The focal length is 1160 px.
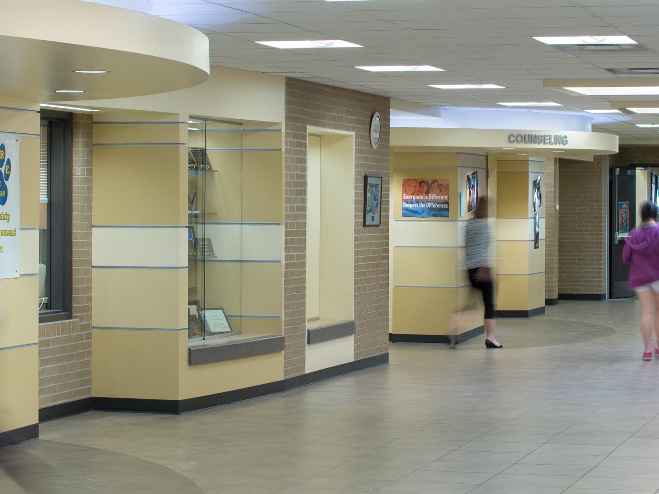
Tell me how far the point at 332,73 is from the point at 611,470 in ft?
15.5

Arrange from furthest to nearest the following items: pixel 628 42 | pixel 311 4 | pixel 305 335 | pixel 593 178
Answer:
pixel 593 178
pixel 305 335
pixel 628 42
pixel 311 4

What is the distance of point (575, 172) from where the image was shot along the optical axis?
72.5 ft

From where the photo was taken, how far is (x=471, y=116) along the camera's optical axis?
15431 millimetres

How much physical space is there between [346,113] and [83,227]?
3779 mm

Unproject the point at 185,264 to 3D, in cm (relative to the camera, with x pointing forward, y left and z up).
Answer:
(930, 116, -14)

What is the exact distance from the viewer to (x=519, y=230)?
18.3m

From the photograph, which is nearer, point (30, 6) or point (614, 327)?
point (30, 6)

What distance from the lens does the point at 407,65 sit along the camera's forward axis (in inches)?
399

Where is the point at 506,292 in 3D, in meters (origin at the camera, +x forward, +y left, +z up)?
(18.39, -2.77, -0.71)

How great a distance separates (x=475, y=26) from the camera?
7.80 m

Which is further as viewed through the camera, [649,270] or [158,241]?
[649,270]

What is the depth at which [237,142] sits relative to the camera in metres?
10.5

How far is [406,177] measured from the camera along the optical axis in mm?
15496

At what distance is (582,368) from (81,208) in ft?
18.9

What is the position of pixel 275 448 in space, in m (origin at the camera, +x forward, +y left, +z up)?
(7.92, 0.37, -1.38)

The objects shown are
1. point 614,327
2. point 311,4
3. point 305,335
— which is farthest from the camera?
point 614,327

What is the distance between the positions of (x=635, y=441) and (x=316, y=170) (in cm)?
512

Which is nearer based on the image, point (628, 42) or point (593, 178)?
point (628, 42)

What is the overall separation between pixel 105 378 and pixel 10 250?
2042mm

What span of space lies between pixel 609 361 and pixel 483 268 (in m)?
1.70

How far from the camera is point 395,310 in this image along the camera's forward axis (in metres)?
15.4

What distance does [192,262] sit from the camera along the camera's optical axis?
998 cm
